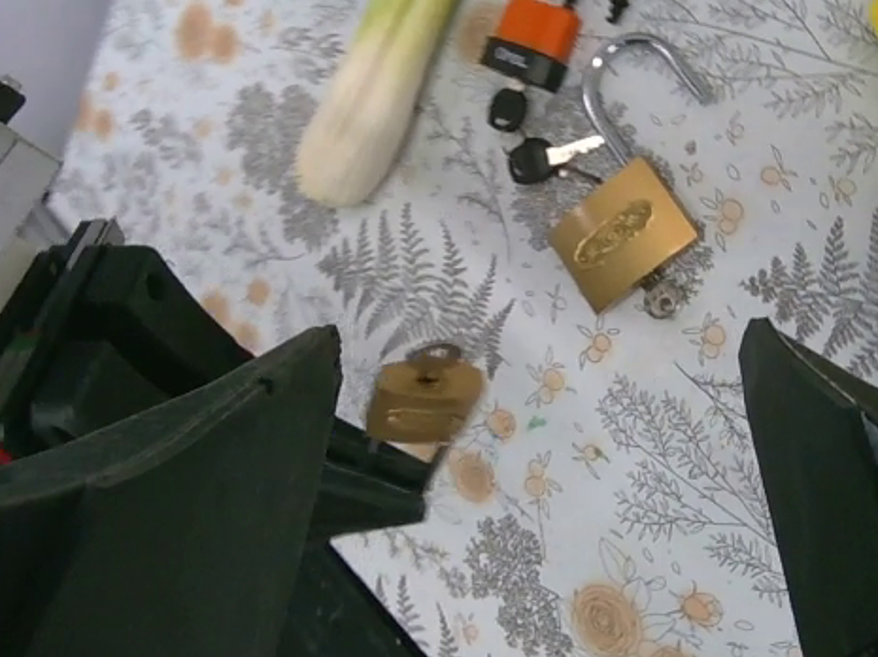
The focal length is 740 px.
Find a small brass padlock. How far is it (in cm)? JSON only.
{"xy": [427, 393], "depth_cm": 20.3}
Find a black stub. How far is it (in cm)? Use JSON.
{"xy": [512, 59], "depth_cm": 38.6}
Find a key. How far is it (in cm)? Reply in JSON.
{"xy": [537, 161], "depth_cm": 39.3}
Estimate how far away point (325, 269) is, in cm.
49.1
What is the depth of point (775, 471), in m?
0.128
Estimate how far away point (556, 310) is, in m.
0.401
